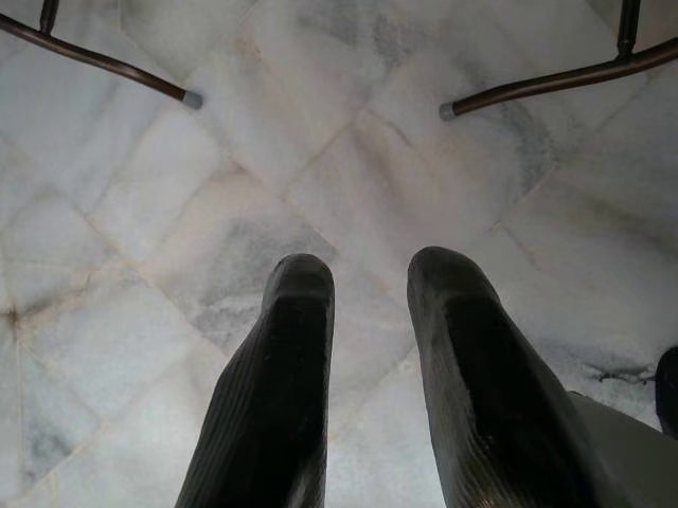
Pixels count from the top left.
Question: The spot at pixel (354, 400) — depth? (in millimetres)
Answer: 656 millimetres

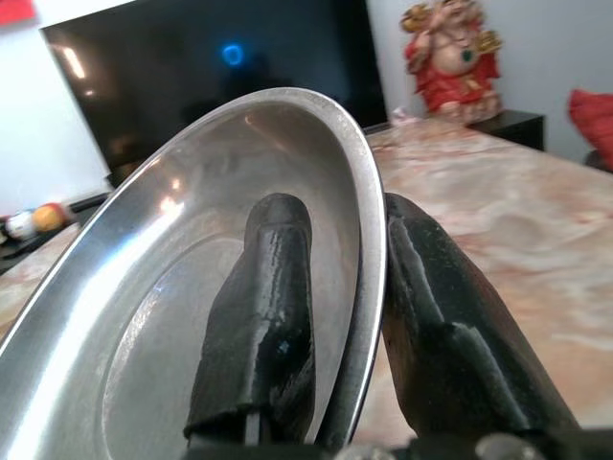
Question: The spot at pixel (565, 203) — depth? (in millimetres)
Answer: 375 millimetres

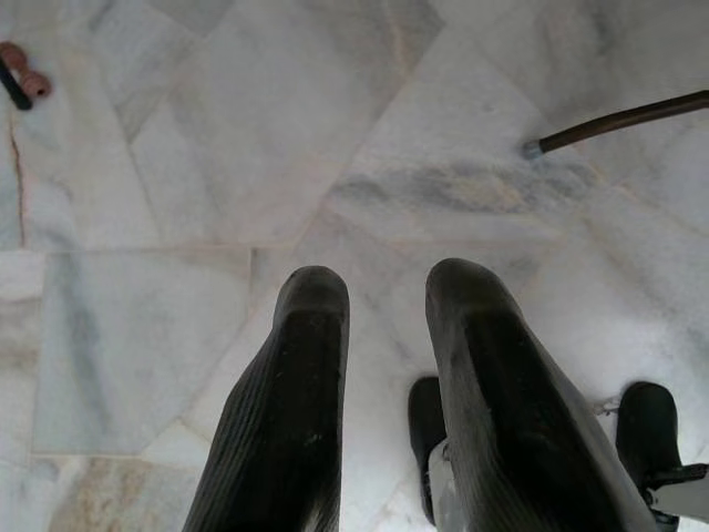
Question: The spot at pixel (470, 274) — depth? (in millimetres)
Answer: 89 millimetres

